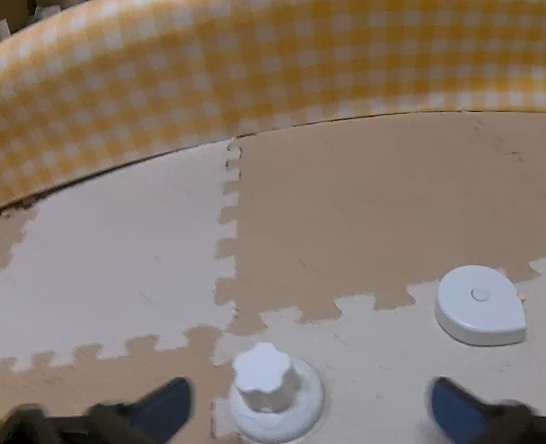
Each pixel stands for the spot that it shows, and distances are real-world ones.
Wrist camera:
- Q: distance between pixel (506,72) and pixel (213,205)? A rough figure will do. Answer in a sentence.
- The estimated distance from pixel (213,205) to pixel (506,72) is 400 millimetres.
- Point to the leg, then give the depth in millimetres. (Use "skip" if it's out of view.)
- skip
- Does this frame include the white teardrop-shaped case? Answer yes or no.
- yes
